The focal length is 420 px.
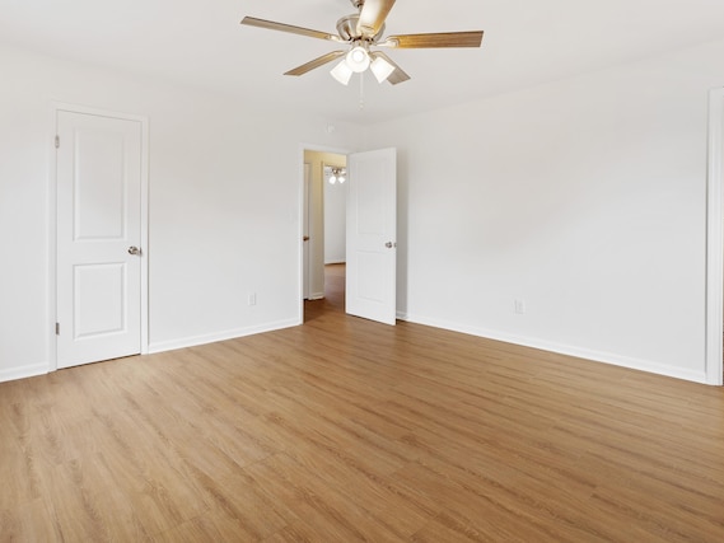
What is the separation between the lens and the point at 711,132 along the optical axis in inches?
122

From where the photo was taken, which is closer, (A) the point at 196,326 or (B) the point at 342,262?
(A) the point at 196,326

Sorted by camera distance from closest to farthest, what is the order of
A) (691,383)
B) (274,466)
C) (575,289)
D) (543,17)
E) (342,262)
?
(274,466) → (543,17) → (691,383) → (575,289) → (342,262)

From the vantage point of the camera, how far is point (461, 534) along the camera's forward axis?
1.61 metres

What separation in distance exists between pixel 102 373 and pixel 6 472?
4.69 feet

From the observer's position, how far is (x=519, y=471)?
6.67 feet

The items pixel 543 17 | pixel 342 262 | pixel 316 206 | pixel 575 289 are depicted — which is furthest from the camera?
pixel 342 262

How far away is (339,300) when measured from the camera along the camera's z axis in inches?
264

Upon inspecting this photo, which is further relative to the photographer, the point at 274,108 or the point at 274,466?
the point at 274,108

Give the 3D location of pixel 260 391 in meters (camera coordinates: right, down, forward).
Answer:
(-0.73, 0.85, 3.01)

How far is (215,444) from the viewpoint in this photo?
89.4 inches

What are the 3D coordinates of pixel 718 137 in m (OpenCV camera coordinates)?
(2.55, -0.96, 3.07)

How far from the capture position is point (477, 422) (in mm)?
2545

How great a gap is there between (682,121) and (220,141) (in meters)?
3.97

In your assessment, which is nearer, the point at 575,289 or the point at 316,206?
the point at 575,289

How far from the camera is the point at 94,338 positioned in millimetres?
3582

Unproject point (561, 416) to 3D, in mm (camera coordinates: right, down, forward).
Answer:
(1231, 895, 2629)

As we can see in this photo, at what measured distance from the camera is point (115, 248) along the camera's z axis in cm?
365

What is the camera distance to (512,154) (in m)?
4.22

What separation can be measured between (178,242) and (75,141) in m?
1.14

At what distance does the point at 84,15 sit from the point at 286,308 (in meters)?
3.20

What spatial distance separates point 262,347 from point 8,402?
6.28 feet

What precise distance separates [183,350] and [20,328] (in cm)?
125
